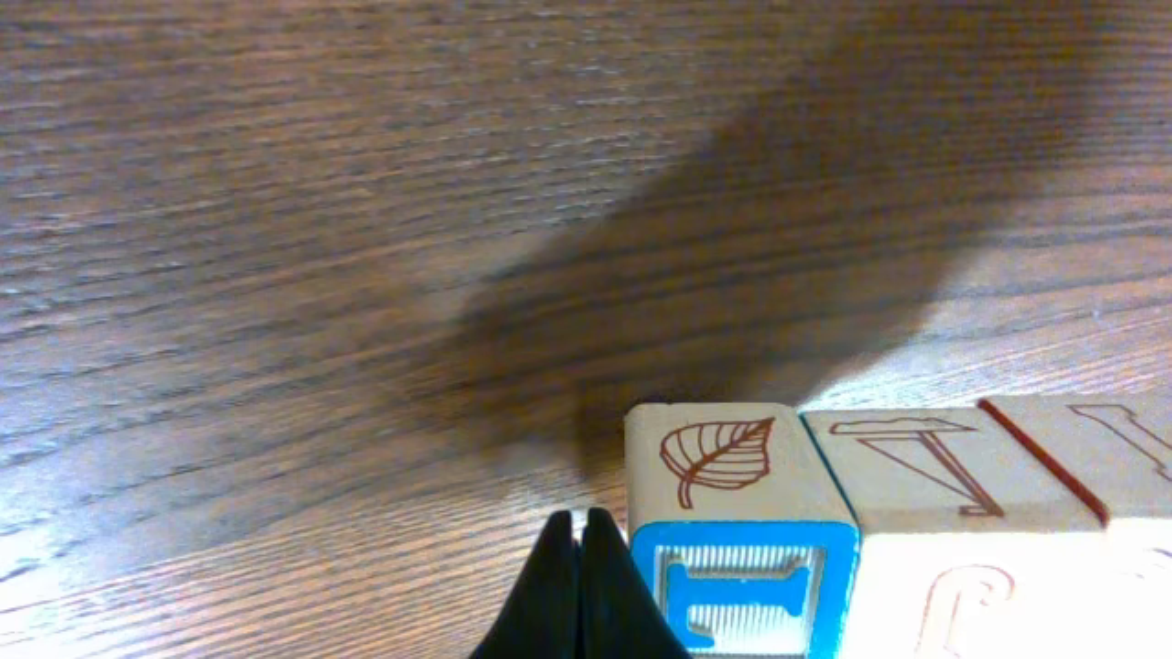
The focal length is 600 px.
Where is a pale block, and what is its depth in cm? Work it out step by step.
Location: (742, 524)
Edge pixels: (630, 530), (856, 530)
Size in pixels = 856 − 630 = 226 px
Real size ≈ 2.9 cm
Depth = focal length × real size ÷ size in pixels = 600 × 2.9 ÷ 226 = 7.7 cm
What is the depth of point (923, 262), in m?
0.120
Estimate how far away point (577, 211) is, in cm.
8.9
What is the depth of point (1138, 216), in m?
0.141
